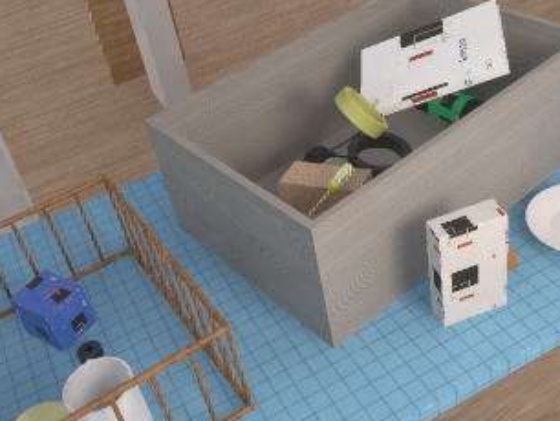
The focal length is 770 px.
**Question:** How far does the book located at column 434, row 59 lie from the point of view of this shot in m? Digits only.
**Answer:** 1.23

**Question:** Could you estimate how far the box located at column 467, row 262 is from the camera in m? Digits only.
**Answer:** 1.00

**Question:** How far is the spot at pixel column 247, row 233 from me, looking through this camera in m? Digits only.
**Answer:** 1.10

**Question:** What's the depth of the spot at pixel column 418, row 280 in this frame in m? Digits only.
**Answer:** 1.13

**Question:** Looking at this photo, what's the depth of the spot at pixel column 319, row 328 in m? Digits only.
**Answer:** 1.07

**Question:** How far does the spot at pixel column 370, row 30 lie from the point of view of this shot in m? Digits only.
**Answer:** 1.41

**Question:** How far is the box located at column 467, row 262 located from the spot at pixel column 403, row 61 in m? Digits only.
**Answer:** 0.42

